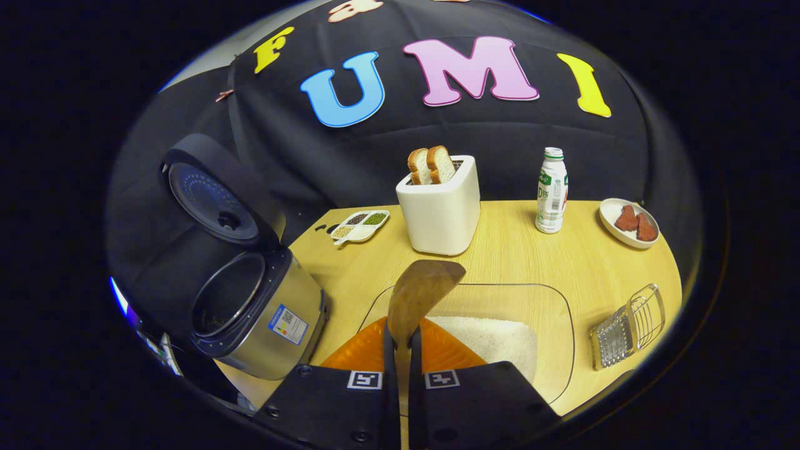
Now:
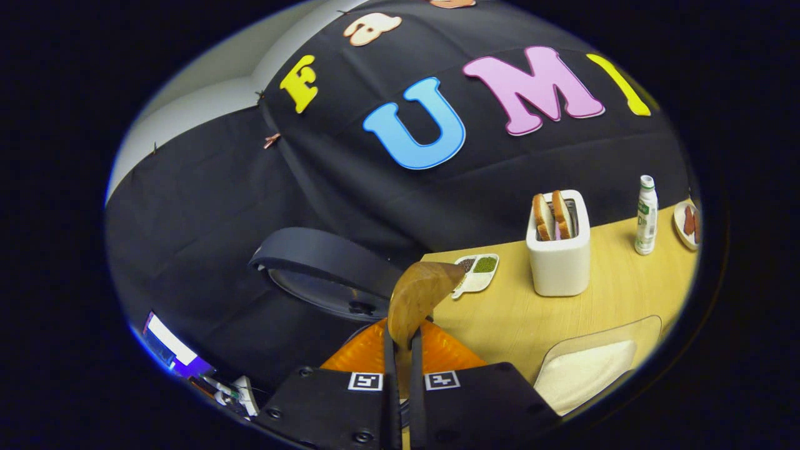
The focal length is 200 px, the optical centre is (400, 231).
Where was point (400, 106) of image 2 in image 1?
[336, 73]
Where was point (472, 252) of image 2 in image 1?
[369, 208]
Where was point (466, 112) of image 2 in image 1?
[392, 82]
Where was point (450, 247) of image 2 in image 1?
[354, 204]
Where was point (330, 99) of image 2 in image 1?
[284, 63]
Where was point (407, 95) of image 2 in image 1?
[346, 64]
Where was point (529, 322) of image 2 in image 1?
[398, 273]
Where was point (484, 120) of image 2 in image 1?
[406, 91]
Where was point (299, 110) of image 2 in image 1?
[256, 70]
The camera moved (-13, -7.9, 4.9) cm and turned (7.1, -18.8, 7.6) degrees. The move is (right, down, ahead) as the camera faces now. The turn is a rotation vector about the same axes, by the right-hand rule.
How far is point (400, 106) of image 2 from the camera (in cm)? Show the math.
In image 1: (336, 73)
Lens distortion: too large to triangulate
Depth by eye ≈ 54.1 cm
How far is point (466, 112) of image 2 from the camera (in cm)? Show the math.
In image 1: (392, 82)
Lens distortion: too large to triangulate
Depth by eye ≈ 47.1 cm
